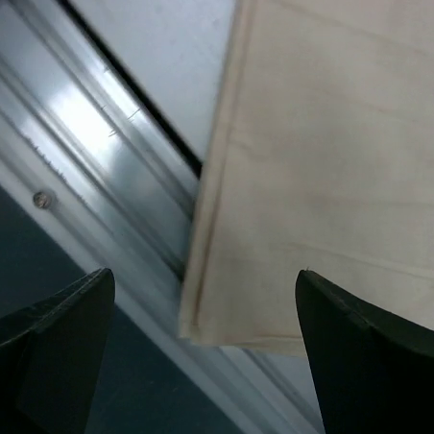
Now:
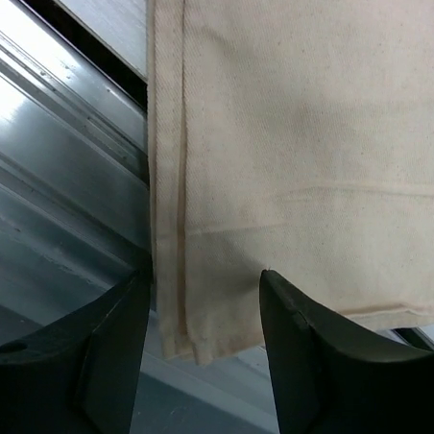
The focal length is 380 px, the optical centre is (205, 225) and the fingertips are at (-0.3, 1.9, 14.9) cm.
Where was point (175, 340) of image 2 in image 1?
[188, 326]
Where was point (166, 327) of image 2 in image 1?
[183, 316]
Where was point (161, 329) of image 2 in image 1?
[180, 317]
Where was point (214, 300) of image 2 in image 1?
[217, 302]
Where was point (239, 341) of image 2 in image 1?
[230, 338]
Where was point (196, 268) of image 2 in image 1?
[212, 280]
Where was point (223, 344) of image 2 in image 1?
[220, 336]
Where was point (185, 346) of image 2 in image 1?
[194, 332]
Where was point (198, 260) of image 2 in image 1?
[214, 275]
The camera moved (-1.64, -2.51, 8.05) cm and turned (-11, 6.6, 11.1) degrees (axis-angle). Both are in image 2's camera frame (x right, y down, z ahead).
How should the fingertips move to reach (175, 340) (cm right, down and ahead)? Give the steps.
Same point in image 1: (188, 326)
Lens distortion: small
Without the rotation = (188, 326) rotated by (11, -6.6, -11.1) degrees = (158, 257)
Parallax in y = 257 - 340 = -83 px
Pixels from centre = 257 - 225 = 32 px
Depth = (focal length * move down - pixels from centre * move ahead) / parallax = (380 * (-2.51) - 32 * 8.05) / (-83) = (-953.8 - 257.6) / (-83) = -1211.4 / (-83) = 14.6 cm
Right of the camera = (x - centre x) * depth / focal length = (175 - 205) * 14.6 / 380 = -1.2 cm
Down from the camera = (y - centre y) * depth / focal length = (340 - 225) * 14.6 / 380 = 4.4 cm
Offset = (right, down, depth) - fingertips = (-1.2, 4.4, 14.6) - (-0.3, 1.9, 14.9) = (-0.9, 2.5, -0.3) cm
Between the fingers? maybe
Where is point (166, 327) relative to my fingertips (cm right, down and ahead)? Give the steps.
Same point in image 1: (183, 316)
Lens distortion: small
Without the rotation = (183, 316) rotated by (11, -6.6, -11.1) degrees = (151, 249)
Parallax in y = 249 - 327 = -78 px
Pixels from centre = 249 - 225 = 24 px
Depth = (focal length * move down - pixels from centre * move ahead) / parallax = (380 * (-2.51) - 24 * 8.05) / (-78) = (-953.8 - 193.2) / (-78) = -1147 / (-78) = 14.7 cm
Right of the camera = (x - centre x) * depth / focal length = (166 - 205) * 14.7 / 380 = -1.5 cm
Down from the camera = (y - centre y) * depth / focal length = (327 - 225) * 14.7 / 380 = 3.9 cm
Offset = (right, down, depth) - fingertips = (-1.5, 3.9, 14.7) - (-0.3, 1.9, 14.9) = (-1.2, 2.0, -0.2) cm
Between the fingers? maybe
